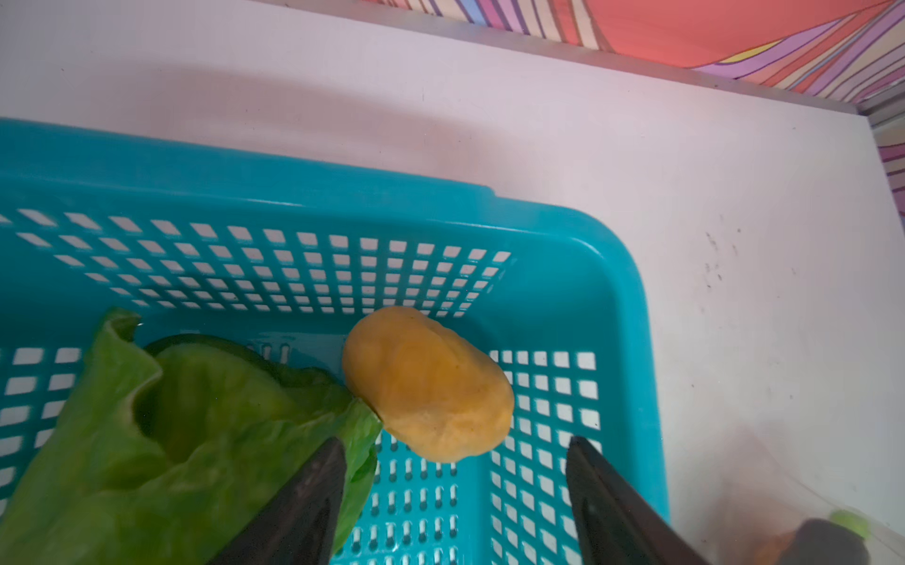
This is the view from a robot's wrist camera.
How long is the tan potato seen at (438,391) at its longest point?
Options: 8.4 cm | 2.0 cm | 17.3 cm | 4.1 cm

8.4 cm

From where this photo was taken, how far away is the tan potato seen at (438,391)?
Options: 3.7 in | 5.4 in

5.4 in

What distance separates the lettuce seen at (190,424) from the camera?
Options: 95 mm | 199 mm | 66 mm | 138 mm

95 mm

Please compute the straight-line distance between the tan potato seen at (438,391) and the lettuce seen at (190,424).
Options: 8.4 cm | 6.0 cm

8.4 cm

